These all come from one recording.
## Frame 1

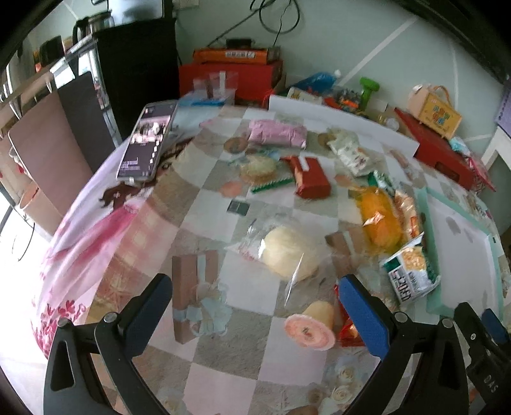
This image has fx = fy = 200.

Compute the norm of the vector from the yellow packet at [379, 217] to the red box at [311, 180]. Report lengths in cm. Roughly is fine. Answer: 10
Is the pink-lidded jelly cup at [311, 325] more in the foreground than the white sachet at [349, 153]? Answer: Yes
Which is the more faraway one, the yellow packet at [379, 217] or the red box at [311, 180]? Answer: red box
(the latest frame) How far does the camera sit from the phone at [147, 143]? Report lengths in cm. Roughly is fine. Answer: 27
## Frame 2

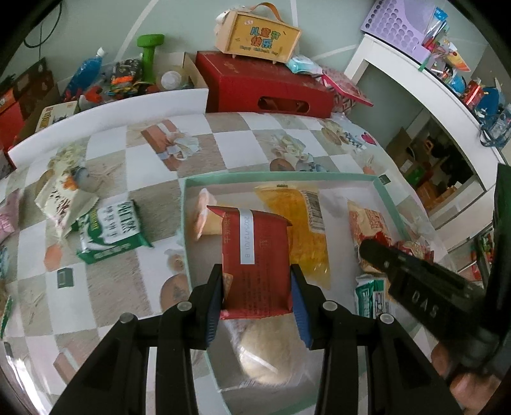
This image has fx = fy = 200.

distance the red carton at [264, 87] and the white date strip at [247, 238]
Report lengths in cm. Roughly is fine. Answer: 38
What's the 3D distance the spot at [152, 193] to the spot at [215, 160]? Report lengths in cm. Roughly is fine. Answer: 9
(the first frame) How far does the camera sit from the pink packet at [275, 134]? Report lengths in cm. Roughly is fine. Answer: 30
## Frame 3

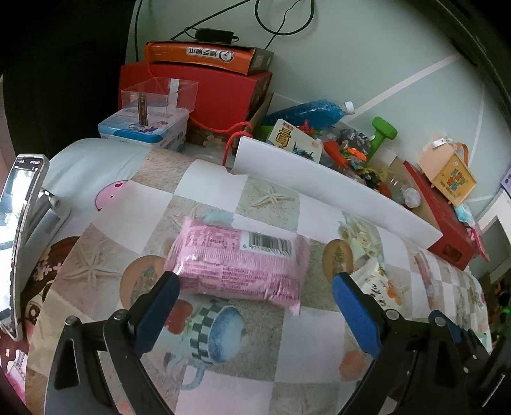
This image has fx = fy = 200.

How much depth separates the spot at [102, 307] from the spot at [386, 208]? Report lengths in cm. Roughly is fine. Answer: 14
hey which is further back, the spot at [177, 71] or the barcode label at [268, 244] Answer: spot at [177, 71]
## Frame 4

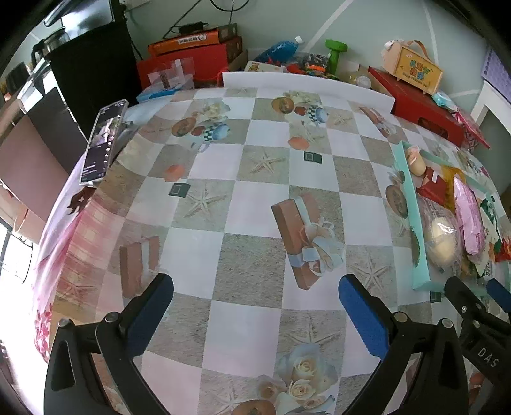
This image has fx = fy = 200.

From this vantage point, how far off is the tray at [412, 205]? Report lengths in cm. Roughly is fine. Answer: 19
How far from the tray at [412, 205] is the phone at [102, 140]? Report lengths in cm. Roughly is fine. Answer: 48
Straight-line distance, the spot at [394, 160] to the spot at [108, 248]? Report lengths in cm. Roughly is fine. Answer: 42
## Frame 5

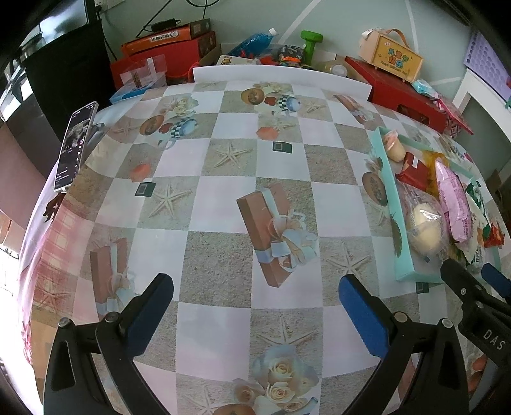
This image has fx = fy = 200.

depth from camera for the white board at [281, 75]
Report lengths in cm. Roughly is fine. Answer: 33
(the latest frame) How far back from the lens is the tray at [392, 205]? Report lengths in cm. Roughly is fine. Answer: 19
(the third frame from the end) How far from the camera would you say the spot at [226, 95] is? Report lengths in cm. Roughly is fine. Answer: 28
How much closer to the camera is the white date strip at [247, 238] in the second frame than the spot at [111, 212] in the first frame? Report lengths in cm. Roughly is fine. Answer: 11
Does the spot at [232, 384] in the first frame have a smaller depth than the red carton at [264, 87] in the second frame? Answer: Yes
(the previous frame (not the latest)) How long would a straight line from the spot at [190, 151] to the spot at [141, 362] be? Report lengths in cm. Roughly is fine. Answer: 27
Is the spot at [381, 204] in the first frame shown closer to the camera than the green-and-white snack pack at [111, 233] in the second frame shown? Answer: No
